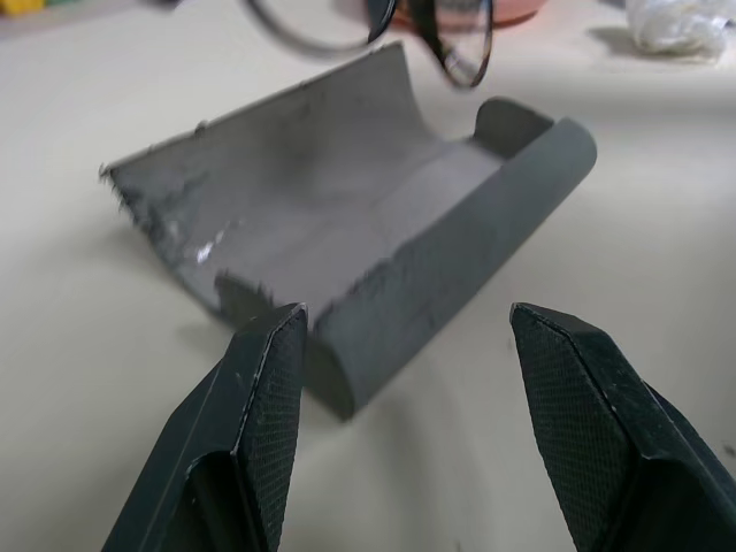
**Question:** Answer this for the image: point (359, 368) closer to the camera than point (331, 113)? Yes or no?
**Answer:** yes

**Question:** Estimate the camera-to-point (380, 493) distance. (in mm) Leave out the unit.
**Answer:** 110

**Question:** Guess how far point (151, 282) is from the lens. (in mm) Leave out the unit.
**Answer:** 166

